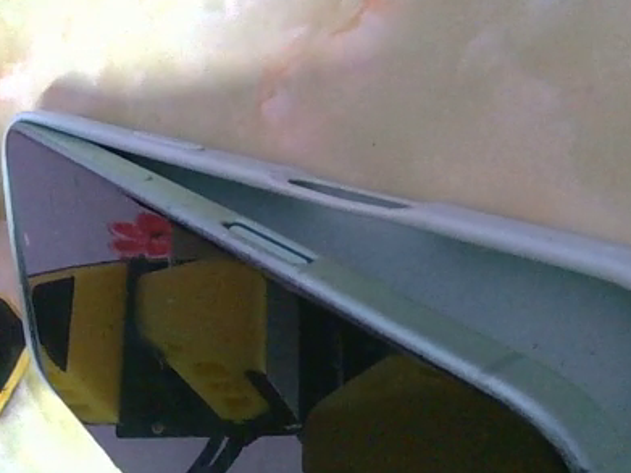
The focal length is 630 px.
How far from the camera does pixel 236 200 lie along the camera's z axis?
0.393 feet

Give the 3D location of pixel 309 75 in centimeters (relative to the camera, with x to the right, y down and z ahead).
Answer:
(-0.1, -2.7, 10.8)

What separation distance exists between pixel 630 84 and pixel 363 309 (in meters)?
0.043

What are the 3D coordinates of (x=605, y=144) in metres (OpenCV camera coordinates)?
(0.037, -0.012, 0.082)

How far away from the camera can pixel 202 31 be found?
0.121 meters

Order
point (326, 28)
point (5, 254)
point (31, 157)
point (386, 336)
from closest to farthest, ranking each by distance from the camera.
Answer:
1. point (386, 336)
2. point (326, 28)
3. point (31, 157)
4. point (5, 254)

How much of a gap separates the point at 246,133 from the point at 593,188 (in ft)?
0.203

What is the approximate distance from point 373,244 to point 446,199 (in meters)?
0.014

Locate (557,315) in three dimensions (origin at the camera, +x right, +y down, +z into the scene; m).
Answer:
(0.033, 0.011, 0.086)

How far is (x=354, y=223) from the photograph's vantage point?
10.4 centimetres

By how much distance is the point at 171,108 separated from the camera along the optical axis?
130 millimetres

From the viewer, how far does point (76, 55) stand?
5.74 inches

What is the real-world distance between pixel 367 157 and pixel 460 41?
0.023 metres

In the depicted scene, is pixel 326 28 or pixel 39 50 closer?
pixel 326 28

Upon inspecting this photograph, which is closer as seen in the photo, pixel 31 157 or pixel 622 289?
pixel 622 289

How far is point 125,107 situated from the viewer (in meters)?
0.139

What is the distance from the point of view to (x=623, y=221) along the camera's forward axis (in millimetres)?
82

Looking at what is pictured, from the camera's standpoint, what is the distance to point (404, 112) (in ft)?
0.324

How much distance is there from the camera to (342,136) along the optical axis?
0.106m

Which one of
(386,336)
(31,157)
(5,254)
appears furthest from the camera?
(5,254)

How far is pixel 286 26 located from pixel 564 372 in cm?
7.1

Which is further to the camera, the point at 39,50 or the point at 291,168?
the point at 39,50

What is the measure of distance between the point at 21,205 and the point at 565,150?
0.389ft
